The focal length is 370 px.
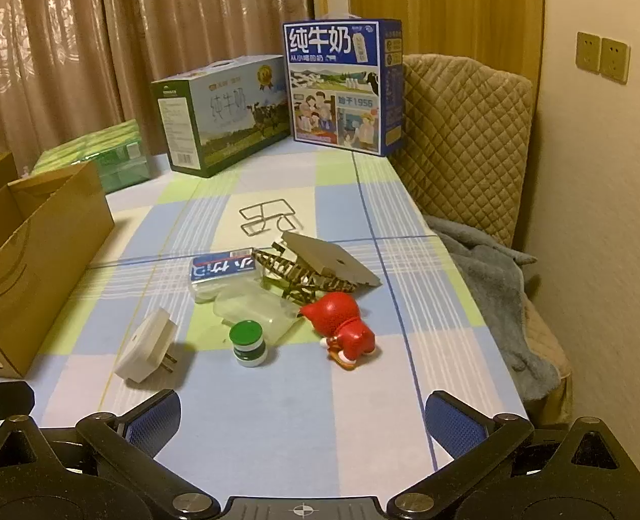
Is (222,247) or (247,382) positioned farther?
(222,247)

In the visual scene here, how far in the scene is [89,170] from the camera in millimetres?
505

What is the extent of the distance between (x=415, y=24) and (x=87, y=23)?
1.45 meters

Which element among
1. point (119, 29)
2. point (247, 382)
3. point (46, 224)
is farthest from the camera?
point (119, 29)

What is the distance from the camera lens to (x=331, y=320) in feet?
1.12

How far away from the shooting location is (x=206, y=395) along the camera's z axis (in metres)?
0.32

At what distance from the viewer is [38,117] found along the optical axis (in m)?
1.41

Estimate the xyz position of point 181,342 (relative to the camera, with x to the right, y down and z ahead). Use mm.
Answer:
(-145, 85, 371)

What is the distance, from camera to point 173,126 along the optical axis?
26.83 inches

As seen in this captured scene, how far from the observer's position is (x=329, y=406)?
0.30m

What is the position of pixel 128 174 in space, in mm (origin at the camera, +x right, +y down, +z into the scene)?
(-392, -188, 706)

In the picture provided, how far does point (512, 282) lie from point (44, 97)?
80.33 inches

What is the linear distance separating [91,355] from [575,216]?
98.6 centimetres

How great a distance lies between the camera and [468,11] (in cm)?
70.5

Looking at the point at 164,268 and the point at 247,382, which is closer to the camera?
the point at 247,382

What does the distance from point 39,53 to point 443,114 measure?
1.79 m

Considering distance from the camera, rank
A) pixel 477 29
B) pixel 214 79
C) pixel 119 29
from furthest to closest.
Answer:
pixel 119 29
pixel 477 29
pixel 214 79

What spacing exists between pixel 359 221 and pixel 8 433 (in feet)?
1.69

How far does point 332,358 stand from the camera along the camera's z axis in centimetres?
34.7

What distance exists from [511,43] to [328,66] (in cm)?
48.9

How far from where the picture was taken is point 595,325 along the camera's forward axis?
27.85 inches

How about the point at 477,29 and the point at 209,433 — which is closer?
the point at 209,433

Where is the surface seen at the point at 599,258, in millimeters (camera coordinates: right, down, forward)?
(632, -24, 690)
